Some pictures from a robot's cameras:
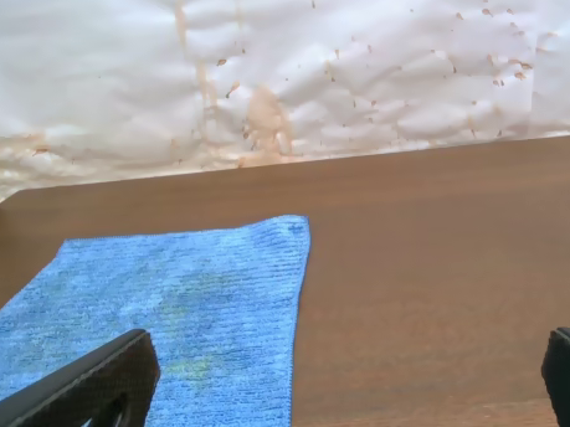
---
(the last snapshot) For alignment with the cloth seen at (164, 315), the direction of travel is left.
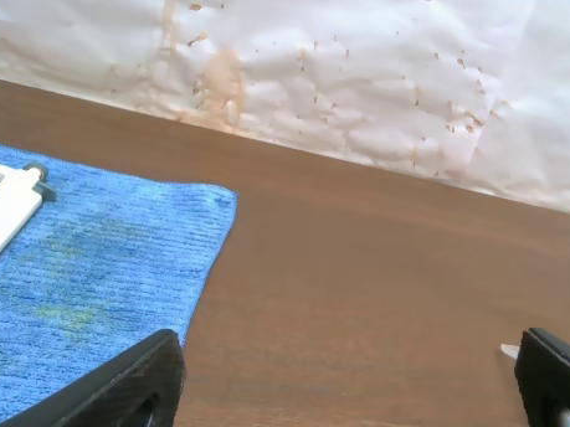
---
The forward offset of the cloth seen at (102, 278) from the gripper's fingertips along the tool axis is 16.2 centimeters.
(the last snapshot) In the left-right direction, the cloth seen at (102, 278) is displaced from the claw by 19.0 centimeters to the left.
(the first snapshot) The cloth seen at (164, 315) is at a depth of 34.9 centimeters.
